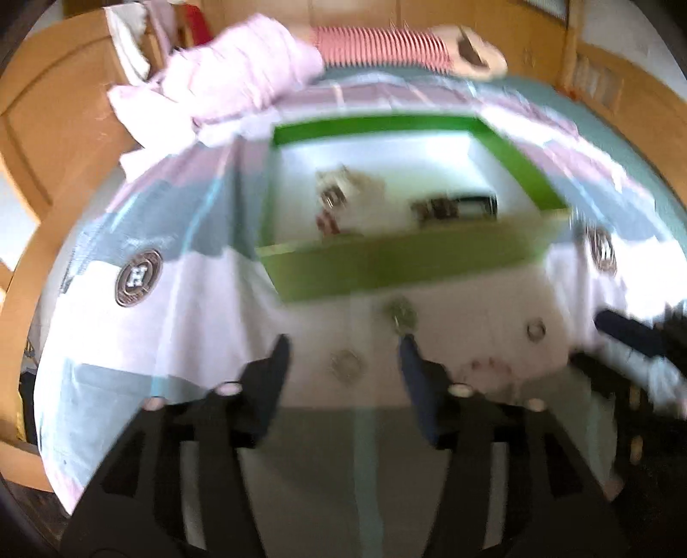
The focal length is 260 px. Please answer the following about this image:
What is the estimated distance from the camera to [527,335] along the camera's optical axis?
187 mm

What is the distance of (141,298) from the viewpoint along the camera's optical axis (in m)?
0.23

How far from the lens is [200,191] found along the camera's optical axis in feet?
1.07

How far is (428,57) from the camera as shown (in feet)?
2.31

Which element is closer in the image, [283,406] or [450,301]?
[283,406]

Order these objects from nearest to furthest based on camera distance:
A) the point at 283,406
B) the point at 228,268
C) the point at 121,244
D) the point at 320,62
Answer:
the point at 283,406 < the point at 228,268 < the point at 121,244 < the point at 320,62

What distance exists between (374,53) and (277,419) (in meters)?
1.07

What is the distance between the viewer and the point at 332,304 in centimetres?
21.7

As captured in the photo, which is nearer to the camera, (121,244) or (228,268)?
(228,268)

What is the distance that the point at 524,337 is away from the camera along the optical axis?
0.612 ft

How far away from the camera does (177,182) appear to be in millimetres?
341

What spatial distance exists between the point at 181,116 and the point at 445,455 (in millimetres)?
621

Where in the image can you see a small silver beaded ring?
(346, 365)

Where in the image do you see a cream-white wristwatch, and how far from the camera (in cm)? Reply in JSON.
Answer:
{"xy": [339, 189], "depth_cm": 25.0}

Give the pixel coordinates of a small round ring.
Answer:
(536,331)

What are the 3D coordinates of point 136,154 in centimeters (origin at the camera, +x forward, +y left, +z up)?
(35.7, 40.4, 23.1)

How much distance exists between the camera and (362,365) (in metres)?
0.19

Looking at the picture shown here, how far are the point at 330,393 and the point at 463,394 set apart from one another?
4.82 inches

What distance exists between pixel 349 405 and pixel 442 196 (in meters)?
0.21

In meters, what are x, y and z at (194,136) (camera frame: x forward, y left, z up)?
(0.400, 0.286, 0.263)
